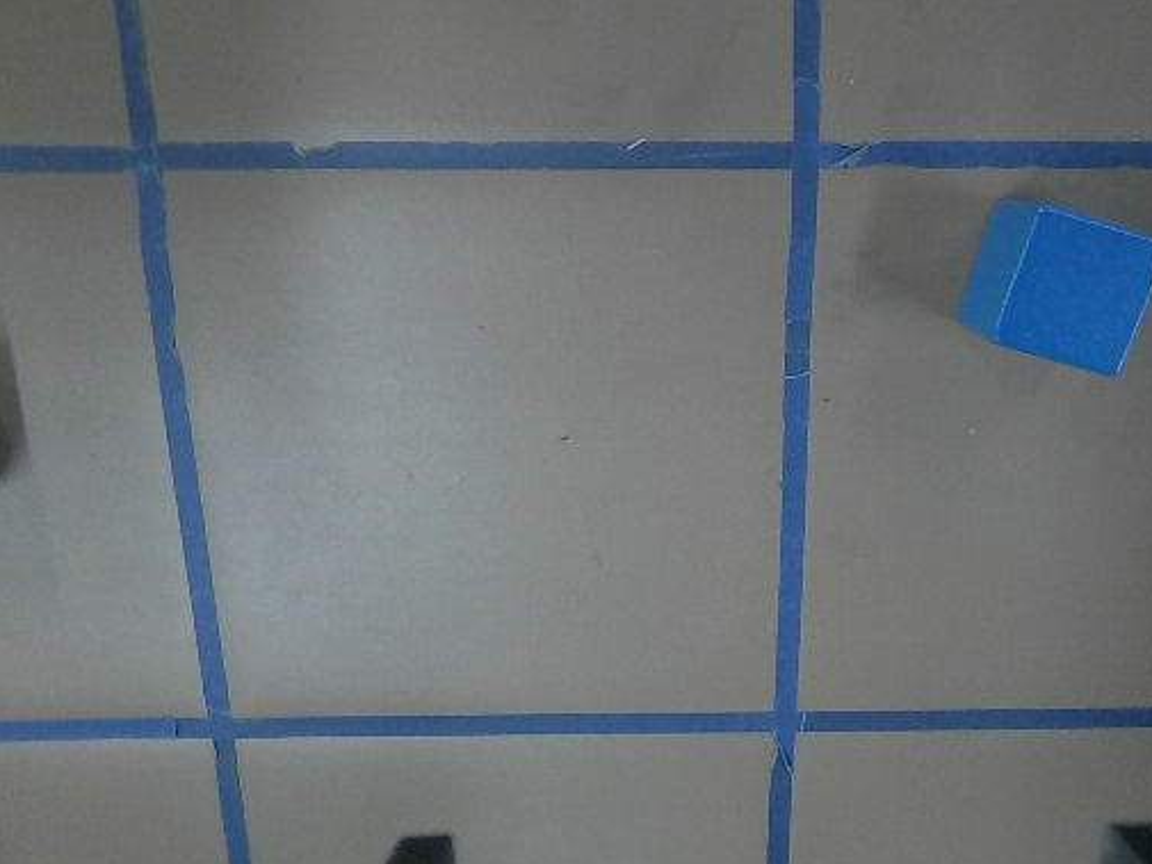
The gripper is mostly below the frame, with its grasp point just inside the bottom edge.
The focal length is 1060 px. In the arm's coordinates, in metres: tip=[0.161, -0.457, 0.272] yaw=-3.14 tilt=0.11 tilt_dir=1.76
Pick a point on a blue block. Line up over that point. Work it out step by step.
Blue block: at (1061, 288)
Going straight down, the gripper lands at: (708, 463)
Gap right in the image ~ 0.119 m
Gap up in the image ~ 0.071 m
Image right, in the arm's axes = (cos(yaw), sin(yaw)) = (cos(-3.14), sin(-3.14)) = (-1.000, -0.002)
Image up, in the arm's axes = (-sin(yaw), cos(yaw)) = (0.002, -1.000)
Move = gap right * image right + gap up * image up = 0.119 * (-1.000, -0.002) + 0.071 * (0.002, -1.000) = (-0.119, -0.071) m
Goal = tip + move = (0.161, -0.457) + (-0.119, -0.071) = (0.042, -0.528) m
Length of the move = sqrt((-0.119)**2 + (-0.071)**2) = 0.139 m
Lined up to begin with (within 0.02 m)? 0.139 >= 0.02, so no
